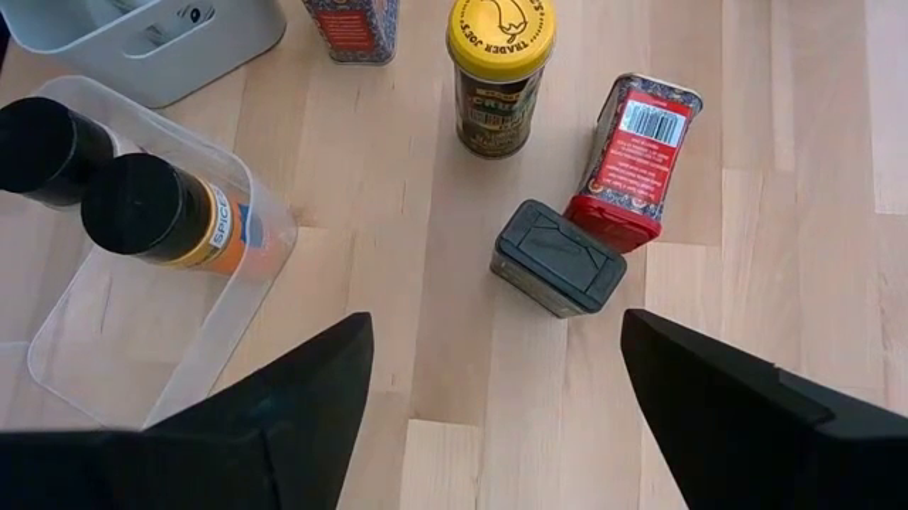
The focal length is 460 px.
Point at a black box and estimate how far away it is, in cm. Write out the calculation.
Pixel: (558, 258)
Edges: (503, 228), (608, 298)
Size in pixels = √((608 − 503)² + (298 − 228)²) = 126 px
True size ≈ 5.8 cm
Distance = focal length × true size / size in pixels = 460 × 5.8 / 126 = 21.2 cm
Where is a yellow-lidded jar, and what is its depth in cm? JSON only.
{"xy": [500, 71], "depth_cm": 20.6}
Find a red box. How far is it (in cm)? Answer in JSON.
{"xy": [634, 149], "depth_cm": 23.5}
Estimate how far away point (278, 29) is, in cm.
32.2
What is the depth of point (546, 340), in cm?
28.7
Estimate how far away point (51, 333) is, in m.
0.304
